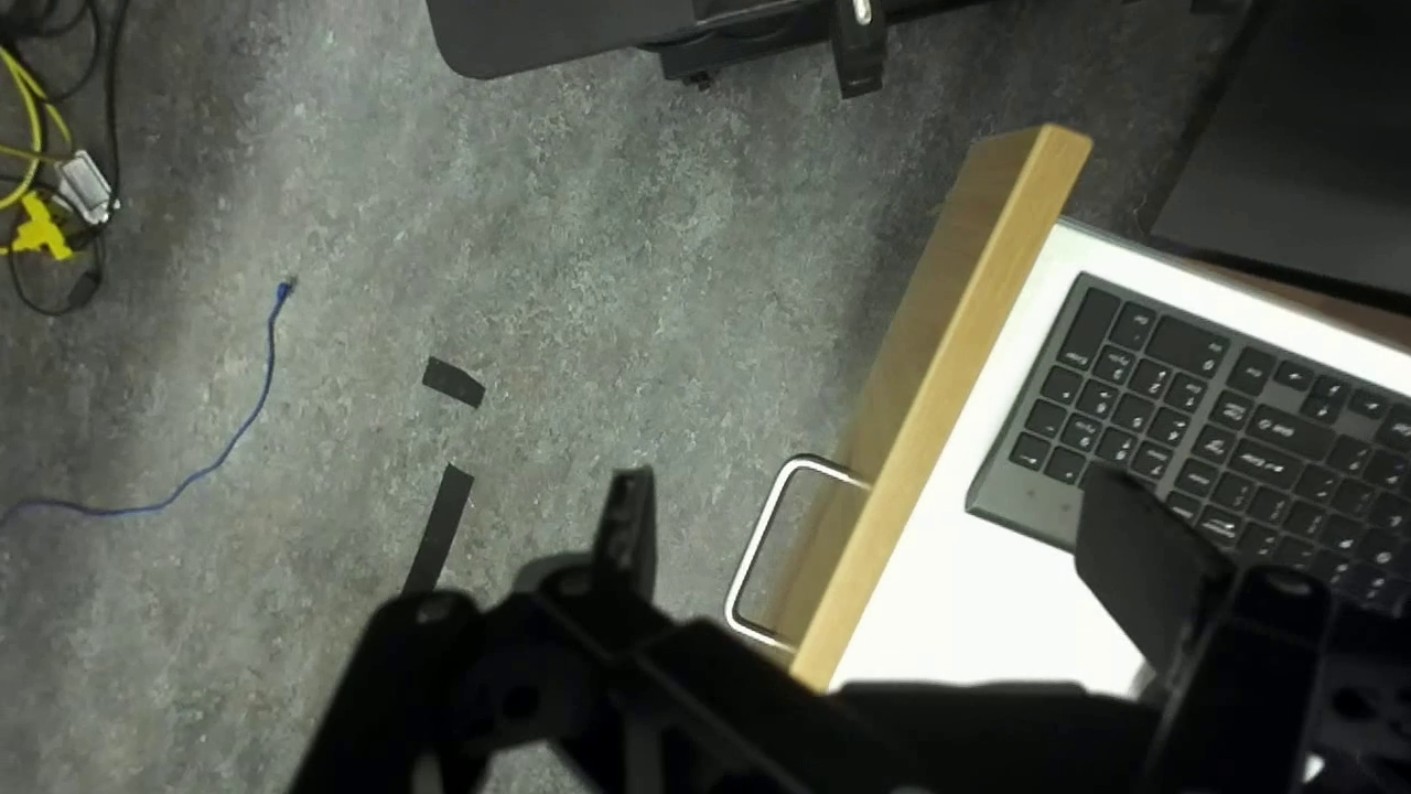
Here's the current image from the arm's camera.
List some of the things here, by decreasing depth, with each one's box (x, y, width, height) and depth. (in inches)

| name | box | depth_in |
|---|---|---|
| black cable | [6, 185, 100, 133] | 52.5 |
| black tape strip | [402, 464, 72, 129] | 52.2 |
| yellow plastic connector | [11, 192, 63, 69] | 50.9 |
| black tape strip | [422, 357, 63, 51] | 50.1 |
| black flat panel | [1151, 0, 260, 300] | 35.5 |
| black keyboard | [967, 275, 444, 335] | 16.0 |
| wooden drawer | [768, 126, 643, 563] | 11.7 |

